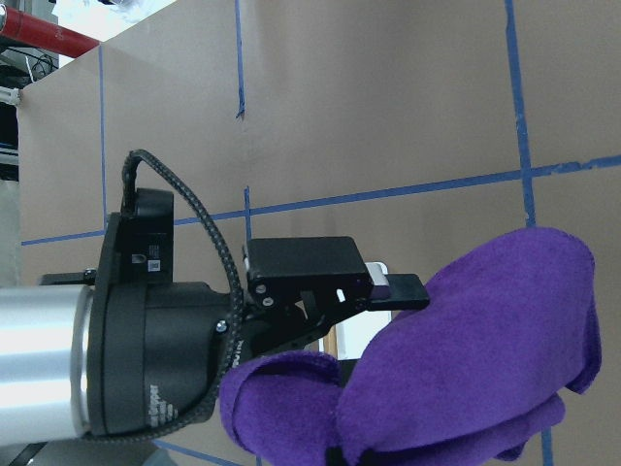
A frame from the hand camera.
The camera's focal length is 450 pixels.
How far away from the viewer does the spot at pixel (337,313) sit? 23.8 cm.
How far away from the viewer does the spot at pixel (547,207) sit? 46.4 cm.
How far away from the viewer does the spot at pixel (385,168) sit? 57.2 cm.
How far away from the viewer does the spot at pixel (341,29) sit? 61.4 cm.
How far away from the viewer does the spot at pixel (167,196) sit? 27.3 cm.
